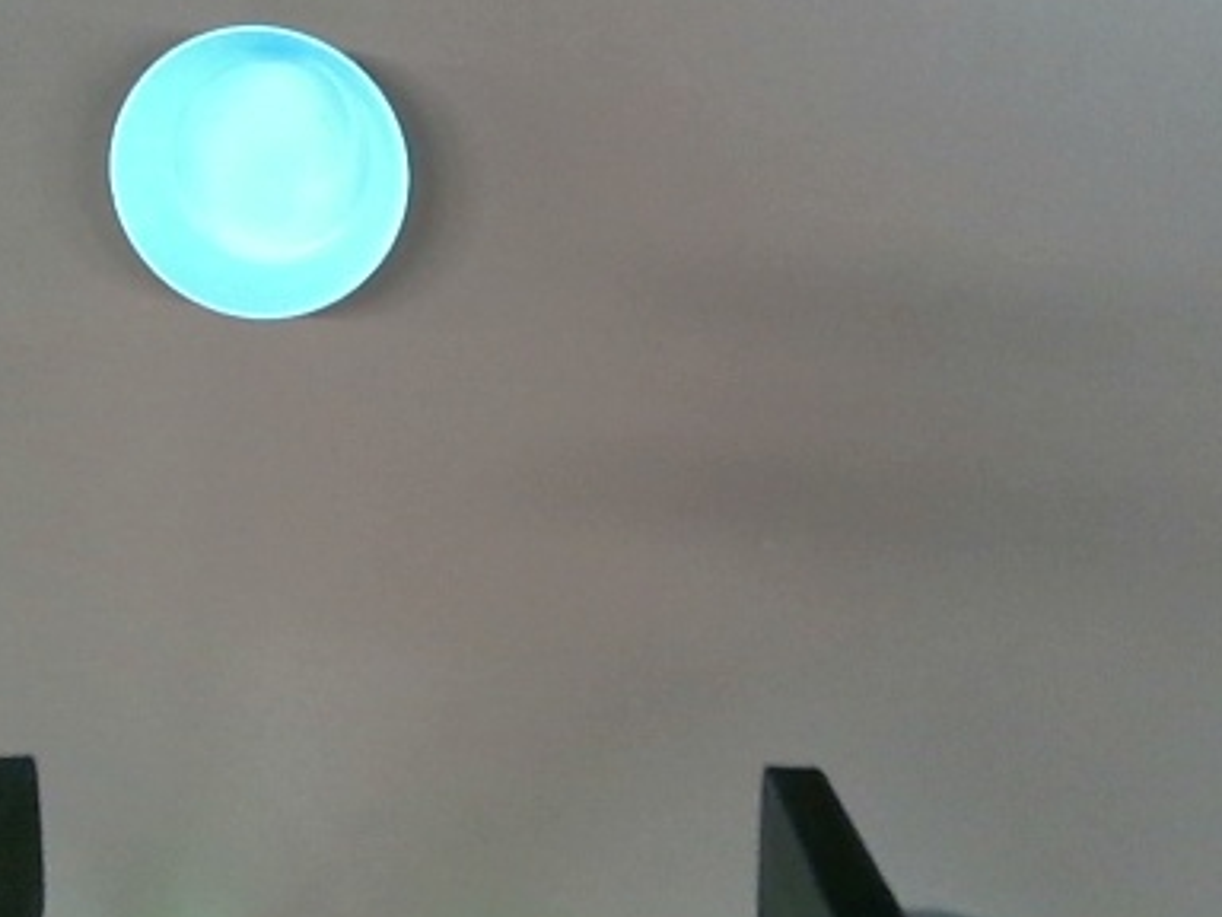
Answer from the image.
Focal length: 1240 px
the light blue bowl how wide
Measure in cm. 12.0
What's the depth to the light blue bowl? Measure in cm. 53.9
